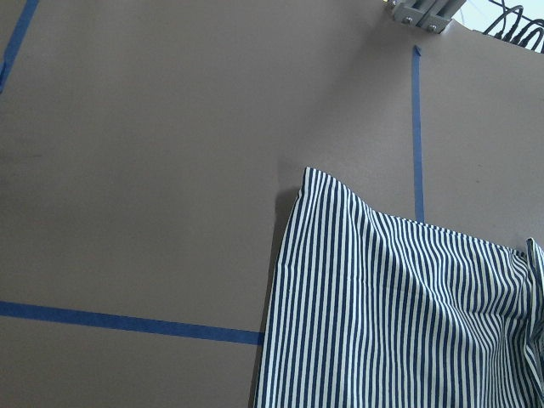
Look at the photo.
Which one is deeper in the image, the point at (278, 110) or the point at (448, 56)?
Answer:
point at (448, 56)
Which one is deeper in the image, the point at (473, 224) or the point at (85, 116)?
Answer:
point at (473, 224)
Which one is deeper in the image, the point at (448, 330) or the point at (518, 240)?
Answer:
point at (518, 240)
Is the point at (409, 180) less than 32cm away from where the picture was taken?
Answer:
Nope
The point at (278, 110) is how far from the point at (473, 224) in centimeters?
Answer:
23.4
